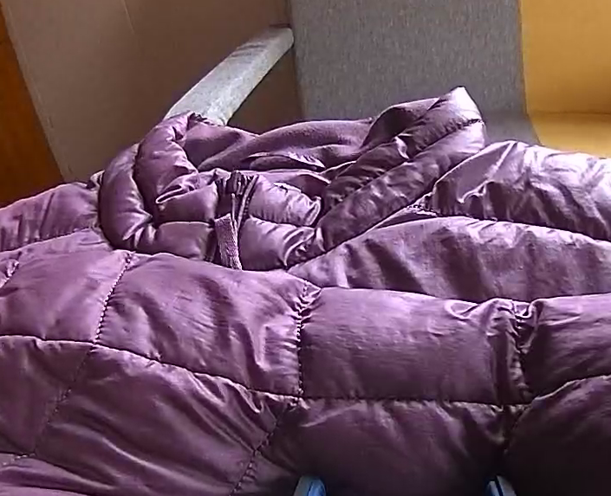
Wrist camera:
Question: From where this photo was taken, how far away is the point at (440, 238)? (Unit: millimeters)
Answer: around 170 mm

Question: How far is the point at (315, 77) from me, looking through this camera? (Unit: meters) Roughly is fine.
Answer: around 0.90 m

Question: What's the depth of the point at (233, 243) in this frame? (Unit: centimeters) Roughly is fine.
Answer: around 20 cm

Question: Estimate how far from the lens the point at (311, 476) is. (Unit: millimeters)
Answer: around 113 mm

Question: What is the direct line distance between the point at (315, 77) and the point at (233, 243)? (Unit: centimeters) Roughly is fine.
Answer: around 77 cm

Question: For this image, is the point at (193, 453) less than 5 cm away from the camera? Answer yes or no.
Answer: no

